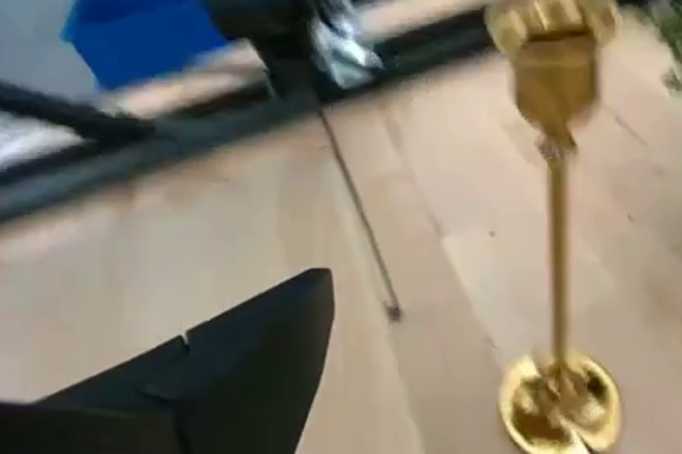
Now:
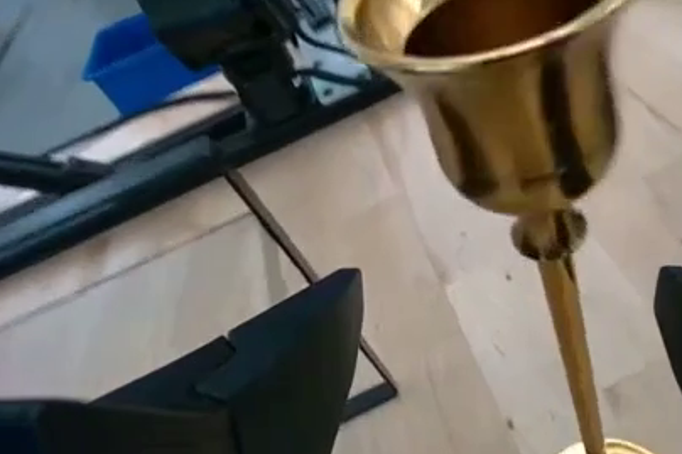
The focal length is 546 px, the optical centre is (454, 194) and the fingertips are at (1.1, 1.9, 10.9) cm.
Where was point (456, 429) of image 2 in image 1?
[447, 345]
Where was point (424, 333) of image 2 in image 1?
[424, 274]
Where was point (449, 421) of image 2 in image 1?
[442, 339]
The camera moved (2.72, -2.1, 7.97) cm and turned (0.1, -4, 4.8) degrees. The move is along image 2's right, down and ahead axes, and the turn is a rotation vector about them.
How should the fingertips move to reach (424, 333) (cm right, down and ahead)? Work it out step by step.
Same point in image 1: (424, 274)
Lens distortion: small
Corrected for the turn = (424, 274) rotated by (-0.1, 4, -4.8) degrees = (469, 276)
Parallax in y = 276 - 333 = -57 px
Pixels from centre = 276 - 194 = 82 px
Depth = (focal length * move down - pixels from centre * move ahead) / parallax = (546 * (-2.1) - 82 * 7.97) / (-57) = (-1146.6 - 653.54) / (-57) = -1800.14 / (-57) = 31.6 cm
Right of the camera = (x - centre x) * depth / focal length = (424 - 454) * 31.6 / 546 = -1.7 cm
Down from the camera = (y - centre y) * depth / focal length = (333 - 194) * 31.6 / 546 = 8.0 cm
From the fingertips = (right, down, depth) - fingertips = (-1.7, 8.0, 31.6) - (1.1, 1.9, 10.9) = (-2.8, 6.1, 20.7) cm
Between the fingers? no
